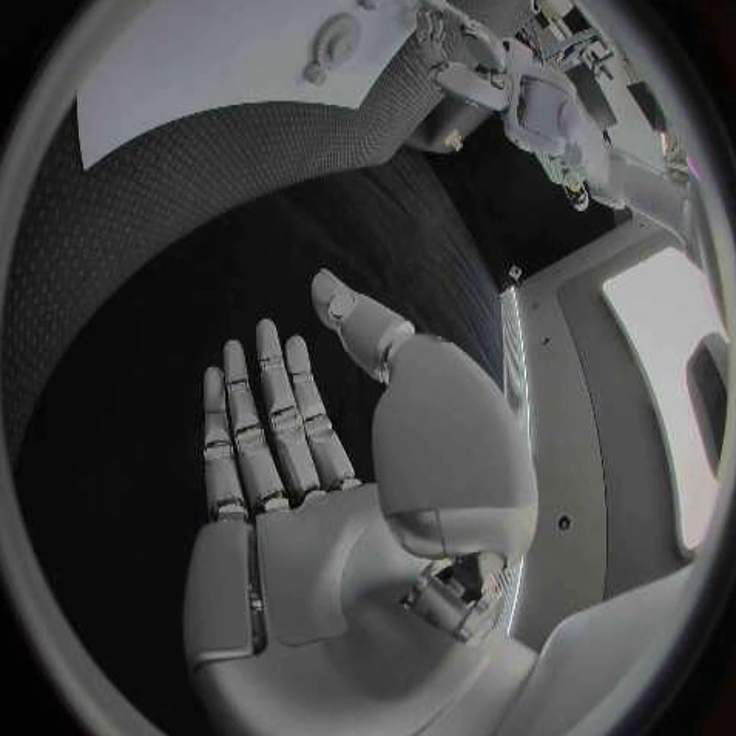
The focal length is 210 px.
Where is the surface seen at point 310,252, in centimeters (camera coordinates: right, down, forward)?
(-19.6, -32.1, 66.0)

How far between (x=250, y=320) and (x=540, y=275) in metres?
3.085

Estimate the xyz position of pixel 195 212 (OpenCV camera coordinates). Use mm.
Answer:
(-209, -153, 171)

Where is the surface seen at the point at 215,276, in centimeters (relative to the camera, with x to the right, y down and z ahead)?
(-41.1, -19.8, 44.9)

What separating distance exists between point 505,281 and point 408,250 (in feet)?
6.773

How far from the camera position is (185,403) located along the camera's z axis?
1.225 feet

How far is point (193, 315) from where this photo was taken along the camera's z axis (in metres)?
0.405

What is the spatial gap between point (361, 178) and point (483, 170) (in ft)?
5.231

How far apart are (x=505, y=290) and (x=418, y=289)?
202.5cm

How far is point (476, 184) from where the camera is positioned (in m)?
1.677

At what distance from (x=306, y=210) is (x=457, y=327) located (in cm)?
103.4

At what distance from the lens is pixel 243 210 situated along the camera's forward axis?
0.513m

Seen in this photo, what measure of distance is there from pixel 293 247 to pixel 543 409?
1.993 meters

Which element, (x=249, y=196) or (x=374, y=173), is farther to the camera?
(x=374, y=173)

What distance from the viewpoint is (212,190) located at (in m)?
0.172

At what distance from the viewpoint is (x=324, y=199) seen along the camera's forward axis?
2.413 feet

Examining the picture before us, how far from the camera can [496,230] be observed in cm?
195.2

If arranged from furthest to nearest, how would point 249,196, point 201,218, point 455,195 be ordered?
point 455,195 → point 249,196 → point 201,218

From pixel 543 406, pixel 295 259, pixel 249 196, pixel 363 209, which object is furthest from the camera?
pixel 543 406

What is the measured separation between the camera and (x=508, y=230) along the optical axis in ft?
6.295

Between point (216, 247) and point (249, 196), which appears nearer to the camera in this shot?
point (249, 196)

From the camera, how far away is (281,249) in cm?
59.0

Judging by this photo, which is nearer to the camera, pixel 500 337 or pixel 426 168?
pixel 426 168
